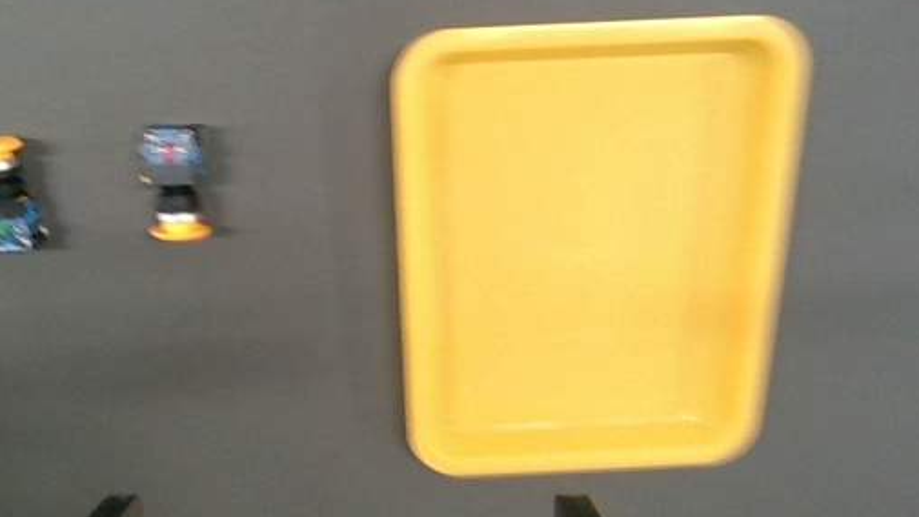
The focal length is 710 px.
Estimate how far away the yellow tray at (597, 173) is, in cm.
49.8
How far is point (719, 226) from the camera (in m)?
0.514
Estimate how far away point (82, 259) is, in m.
0.530
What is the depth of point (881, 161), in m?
0.500
